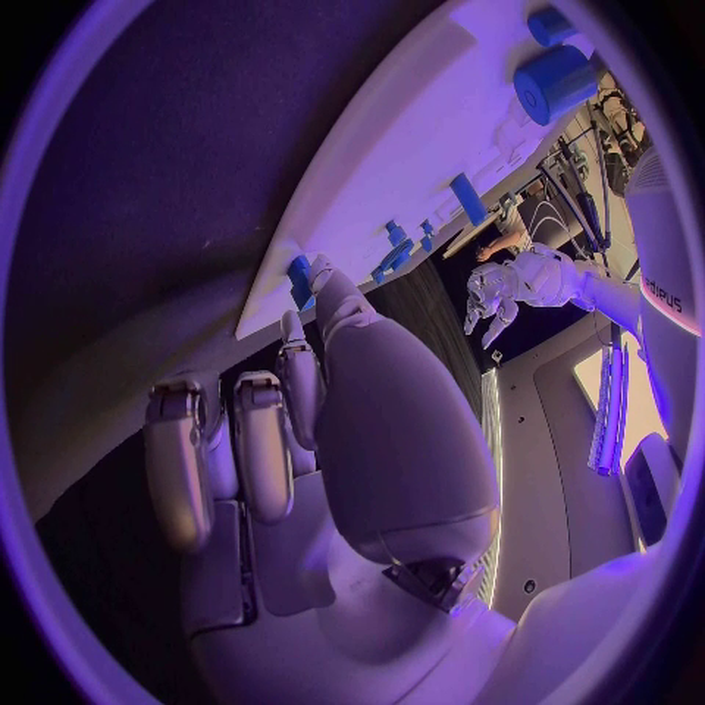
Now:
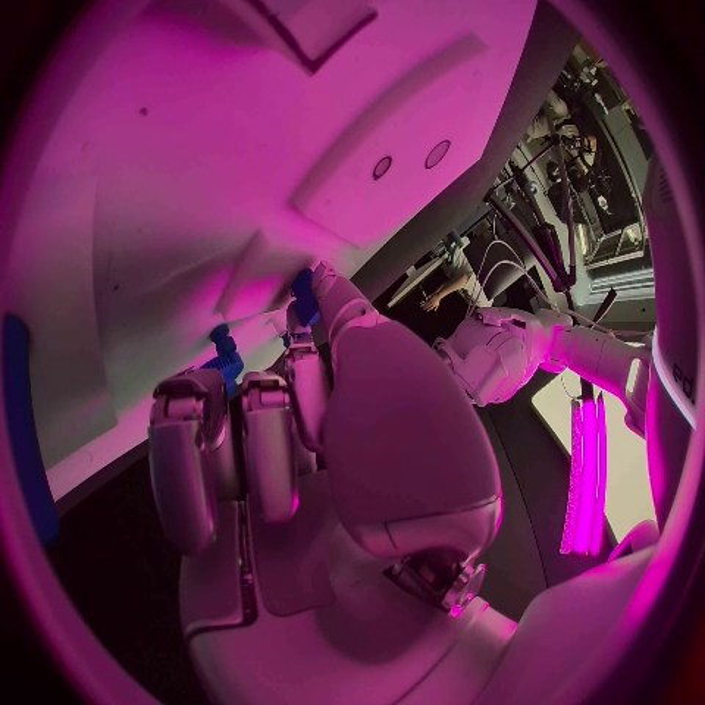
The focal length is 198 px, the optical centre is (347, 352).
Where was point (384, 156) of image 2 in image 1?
[501, 167]
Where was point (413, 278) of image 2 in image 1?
[468, 231]
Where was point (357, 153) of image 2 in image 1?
[496, 167]
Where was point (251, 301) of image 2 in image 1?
[446, 210]
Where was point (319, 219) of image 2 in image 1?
[479, 185]
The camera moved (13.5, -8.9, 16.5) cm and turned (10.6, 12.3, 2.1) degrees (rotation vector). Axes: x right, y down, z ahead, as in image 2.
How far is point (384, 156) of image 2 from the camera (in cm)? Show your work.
Same point in image 1: (501, 167)
Lens distortion: too large to triangulate
Depth: about 7.6 cm
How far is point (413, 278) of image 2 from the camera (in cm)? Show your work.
Same point in image 1: (468, 231)
Lens distortion: too large to triangulate
Depth: about 147.4 cm
